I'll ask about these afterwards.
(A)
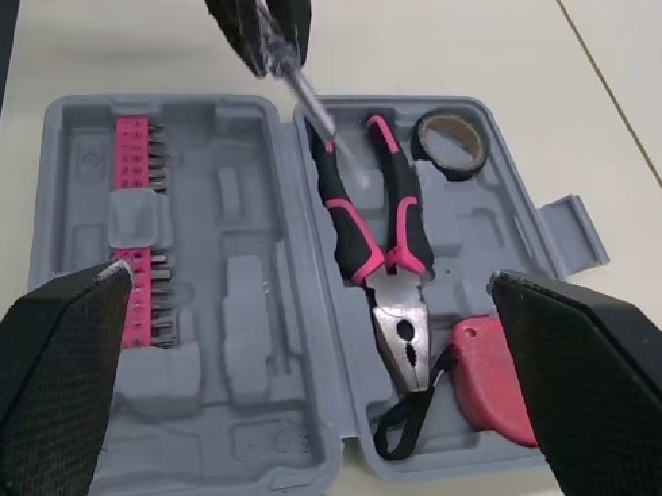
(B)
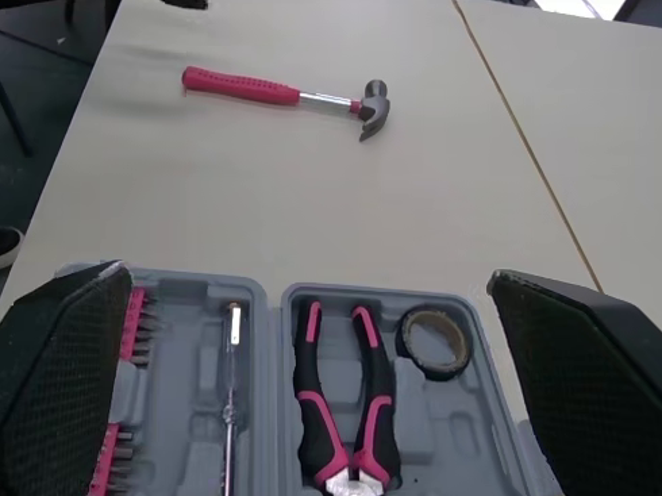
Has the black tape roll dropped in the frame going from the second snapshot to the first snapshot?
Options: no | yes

no

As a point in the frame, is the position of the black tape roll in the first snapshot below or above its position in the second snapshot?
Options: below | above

above

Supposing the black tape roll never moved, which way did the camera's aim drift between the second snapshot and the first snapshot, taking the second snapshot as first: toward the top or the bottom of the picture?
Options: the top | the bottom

the bottom

